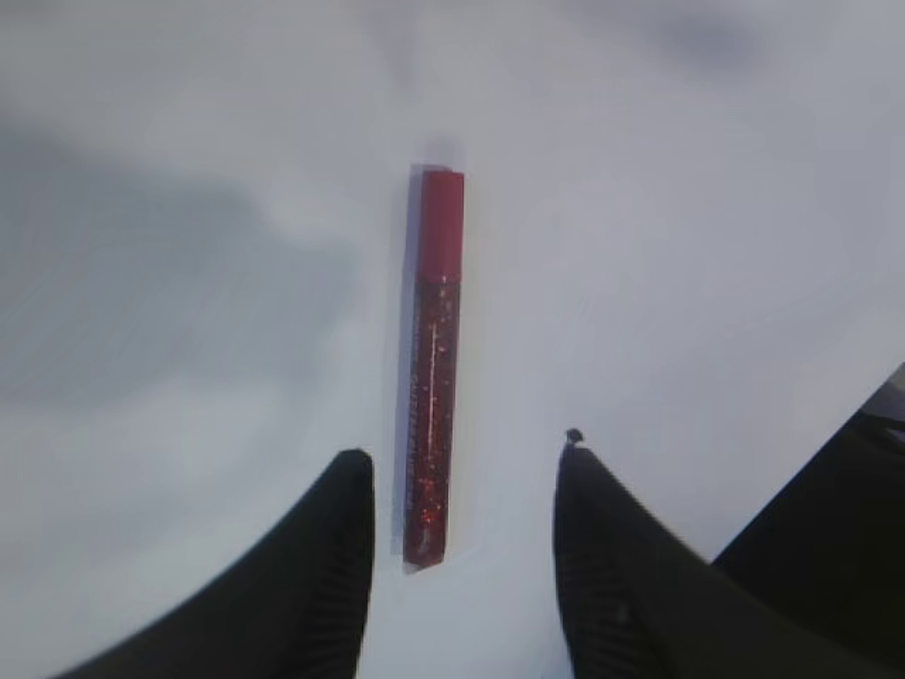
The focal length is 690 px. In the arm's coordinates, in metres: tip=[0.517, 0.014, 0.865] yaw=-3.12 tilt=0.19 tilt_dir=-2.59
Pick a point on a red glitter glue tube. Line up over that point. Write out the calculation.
Red glitter glue tube: at (431, 406)
Spot straight below the gripper: (413, 338)
Gap right in the picture ≈ 0.005 m
Gap up in the picture ≈ -0.021 m
Picture right, in the arm's axes = (cos(yaw), sin(yaw)) = (cos(-3.12), sin(-3.12)) = (-1.000, -0.022)
Picture up, in the arm's axes = (-sin(yaw), cos(yaw)) = (0.022, -1.000)
Move = gap right · picture right + gap up · picture up = 0.005 · (-1.000, -0.022) + (-0.021) · (0.022, -1.000) = (-0.005, 0.021) m
Goal = tip + move = (0.517, 0.014) + (-0.005, 0.021) = (0.512, 0.035) m
Length of the move = √((-0.005)² + 0.021²) = 0.022 m
Lined up before moving (within 0.02 m)? 0.022 ≥ 0.02, so no
